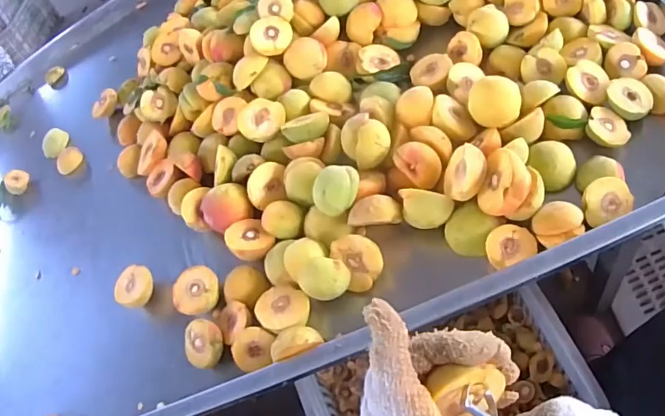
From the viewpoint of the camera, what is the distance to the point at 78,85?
3.662 ft

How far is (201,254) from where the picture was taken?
679 mm

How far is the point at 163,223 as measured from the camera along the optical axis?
2.425 feet

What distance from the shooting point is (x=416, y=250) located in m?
0.629

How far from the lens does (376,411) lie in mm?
312

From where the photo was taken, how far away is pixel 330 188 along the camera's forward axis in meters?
0.580

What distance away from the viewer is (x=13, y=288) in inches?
32.25

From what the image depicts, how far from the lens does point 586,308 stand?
817 mm

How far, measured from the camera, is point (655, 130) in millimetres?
588

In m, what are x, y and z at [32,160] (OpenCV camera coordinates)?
(-0.690, -0.119, 1.022)
